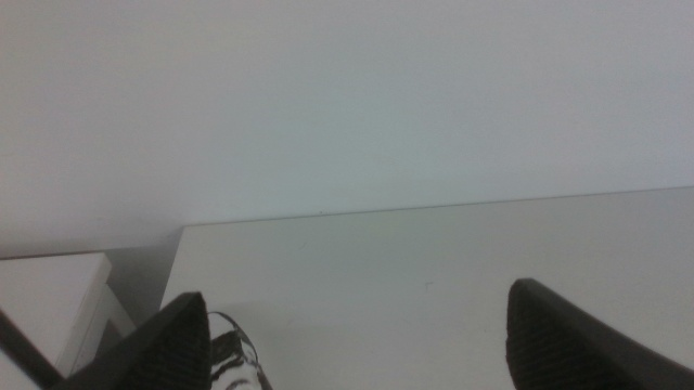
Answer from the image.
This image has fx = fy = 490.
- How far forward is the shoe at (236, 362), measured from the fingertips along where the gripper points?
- 21.9 centimetres.
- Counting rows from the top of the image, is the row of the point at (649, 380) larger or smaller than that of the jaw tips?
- Larger.
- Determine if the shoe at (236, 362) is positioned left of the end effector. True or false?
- True.
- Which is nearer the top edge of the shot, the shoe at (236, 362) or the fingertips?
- The fingertips.
